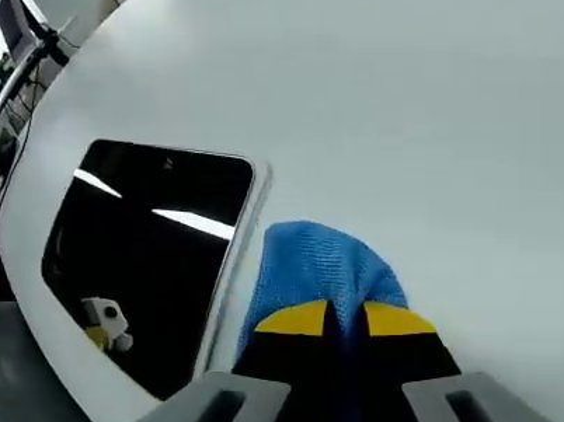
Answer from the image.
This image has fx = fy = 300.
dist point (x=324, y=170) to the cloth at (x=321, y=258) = 59 millimeters
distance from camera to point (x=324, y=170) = 157 millimeters
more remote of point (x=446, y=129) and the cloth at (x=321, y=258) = point (x=446, y=129)
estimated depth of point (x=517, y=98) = 132 millimeters
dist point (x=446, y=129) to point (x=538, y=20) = 183 millimeters
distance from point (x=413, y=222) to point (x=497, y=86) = 114 millimeters
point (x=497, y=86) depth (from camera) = 140 millimeters
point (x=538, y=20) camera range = 147 millimeters
